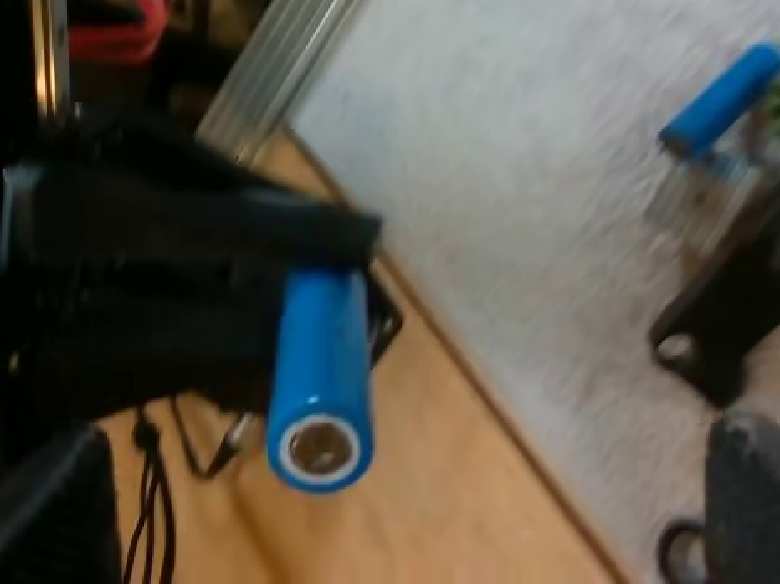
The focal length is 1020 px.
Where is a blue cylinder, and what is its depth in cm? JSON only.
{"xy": [320, 424], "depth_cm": 17.2}
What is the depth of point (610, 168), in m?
0.479
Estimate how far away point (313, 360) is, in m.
0.183
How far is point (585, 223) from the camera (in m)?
0.481
